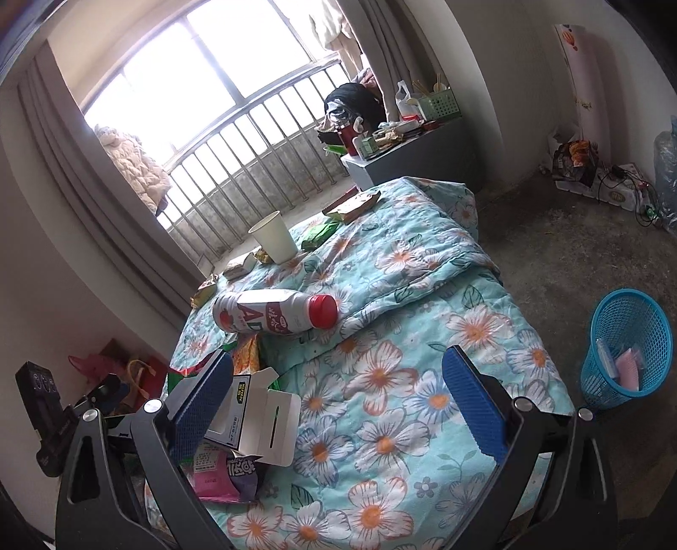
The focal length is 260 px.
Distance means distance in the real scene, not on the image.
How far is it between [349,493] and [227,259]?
8.166ft

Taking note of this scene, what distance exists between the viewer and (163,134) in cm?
178.2

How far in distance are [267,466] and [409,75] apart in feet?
5.144

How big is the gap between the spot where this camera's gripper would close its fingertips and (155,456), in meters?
0.099

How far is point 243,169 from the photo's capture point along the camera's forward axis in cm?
210.9

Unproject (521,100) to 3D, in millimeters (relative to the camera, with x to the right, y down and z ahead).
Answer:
(910, -876, 794)

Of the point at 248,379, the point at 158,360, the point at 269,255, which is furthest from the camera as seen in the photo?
the point at 158,360

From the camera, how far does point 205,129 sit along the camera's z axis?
185.8 cm

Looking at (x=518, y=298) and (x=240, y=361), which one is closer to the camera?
(x=240, y=361)

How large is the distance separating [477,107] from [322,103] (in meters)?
1.472

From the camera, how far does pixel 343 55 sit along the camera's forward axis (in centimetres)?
158.0

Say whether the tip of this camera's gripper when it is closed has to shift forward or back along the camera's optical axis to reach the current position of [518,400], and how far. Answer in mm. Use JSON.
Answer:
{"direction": "back", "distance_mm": 66}

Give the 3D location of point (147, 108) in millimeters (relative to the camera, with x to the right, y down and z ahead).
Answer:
(-1798, -1633, 1589)

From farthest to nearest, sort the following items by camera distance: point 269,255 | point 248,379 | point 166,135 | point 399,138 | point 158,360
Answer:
point 166,135 → point 158,360 → point 399,138 → point 269,255 → point 248,379

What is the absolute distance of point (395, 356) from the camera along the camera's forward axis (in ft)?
0.830

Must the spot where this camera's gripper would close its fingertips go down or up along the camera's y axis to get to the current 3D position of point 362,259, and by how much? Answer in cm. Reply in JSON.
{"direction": "up", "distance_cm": 6.6}

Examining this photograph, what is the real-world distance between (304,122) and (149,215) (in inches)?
61.63

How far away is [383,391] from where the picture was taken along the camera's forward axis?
233 millimetres

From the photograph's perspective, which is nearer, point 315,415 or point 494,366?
point 494,366

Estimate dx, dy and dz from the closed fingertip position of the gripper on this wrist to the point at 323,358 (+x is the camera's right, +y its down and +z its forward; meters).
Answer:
(-0.015, 0.056, 0.166)

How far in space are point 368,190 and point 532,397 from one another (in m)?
0.508

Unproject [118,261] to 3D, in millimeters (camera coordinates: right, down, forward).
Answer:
(-1226, -102, 1087)

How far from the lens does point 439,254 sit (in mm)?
298

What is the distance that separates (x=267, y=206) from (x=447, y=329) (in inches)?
93.51

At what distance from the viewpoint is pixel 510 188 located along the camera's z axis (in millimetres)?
1053

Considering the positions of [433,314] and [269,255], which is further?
[269,255]

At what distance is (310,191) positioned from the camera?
2380 millimetres
